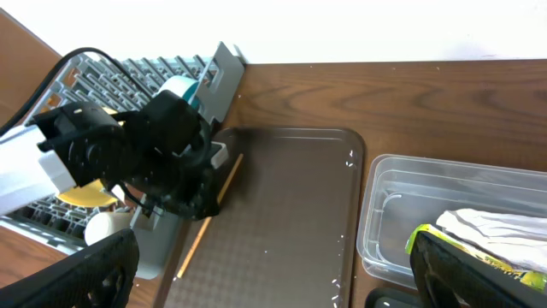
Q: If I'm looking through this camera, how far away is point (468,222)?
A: 34.1 centimeters
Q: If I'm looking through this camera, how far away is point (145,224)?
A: 44.4 centimeters
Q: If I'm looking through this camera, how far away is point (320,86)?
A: 55.5 centimeters
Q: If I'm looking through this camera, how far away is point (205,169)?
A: 40.1 centimeters
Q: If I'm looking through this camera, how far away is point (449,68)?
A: 48.3 centimeters
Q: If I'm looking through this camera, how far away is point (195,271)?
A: 45.5 centimeters
